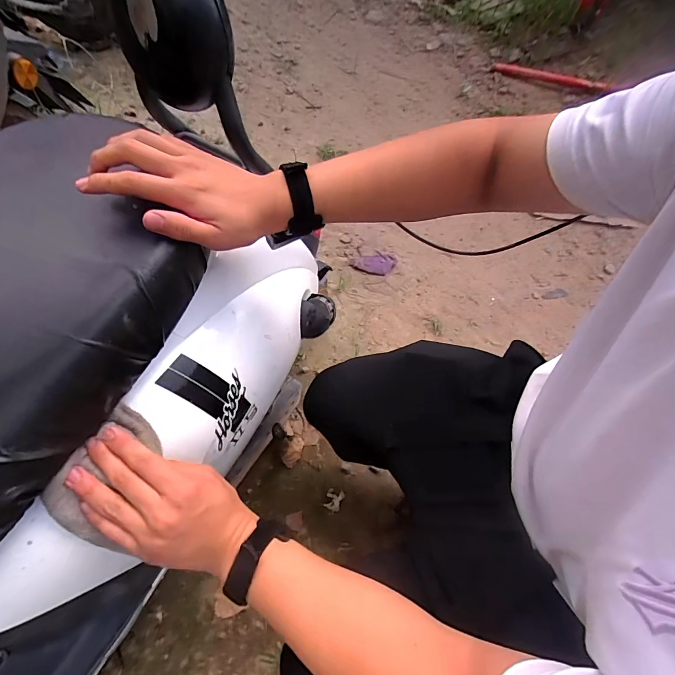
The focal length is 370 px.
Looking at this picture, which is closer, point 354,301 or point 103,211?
point 103,211

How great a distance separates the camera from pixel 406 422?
1.655 ft

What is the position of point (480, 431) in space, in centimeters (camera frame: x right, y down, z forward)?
(18.8, 12.4, 48.2)

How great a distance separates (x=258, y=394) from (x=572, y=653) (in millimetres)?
420

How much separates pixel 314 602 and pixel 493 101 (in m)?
1.93

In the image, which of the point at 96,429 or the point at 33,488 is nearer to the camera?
the point at 33,488

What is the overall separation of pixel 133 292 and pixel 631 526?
0.39 m

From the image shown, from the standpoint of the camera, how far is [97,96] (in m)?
1.24

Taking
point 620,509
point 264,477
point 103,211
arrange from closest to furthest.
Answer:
point 620,509, point 103,211, point 264,477

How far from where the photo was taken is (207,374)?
406 mm

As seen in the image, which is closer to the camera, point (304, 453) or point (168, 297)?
point (168, 297)

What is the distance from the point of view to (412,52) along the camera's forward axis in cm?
179.5

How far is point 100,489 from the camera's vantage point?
31.0 cm

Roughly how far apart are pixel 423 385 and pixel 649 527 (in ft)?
1.10

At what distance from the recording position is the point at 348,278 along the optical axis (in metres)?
1.09

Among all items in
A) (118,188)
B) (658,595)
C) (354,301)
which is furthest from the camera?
(354,301)

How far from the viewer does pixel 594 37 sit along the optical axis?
163.6 centimetres

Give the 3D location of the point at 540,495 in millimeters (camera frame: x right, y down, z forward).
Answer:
(217, 168, 392)

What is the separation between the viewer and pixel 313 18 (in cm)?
189.2

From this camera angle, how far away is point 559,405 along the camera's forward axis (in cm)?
35.3

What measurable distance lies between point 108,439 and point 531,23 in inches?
96.43

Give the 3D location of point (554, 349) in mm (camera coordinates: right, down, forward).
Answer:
(602, 34, 1021)

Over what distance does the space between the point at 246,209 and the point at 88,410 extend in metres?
0.22
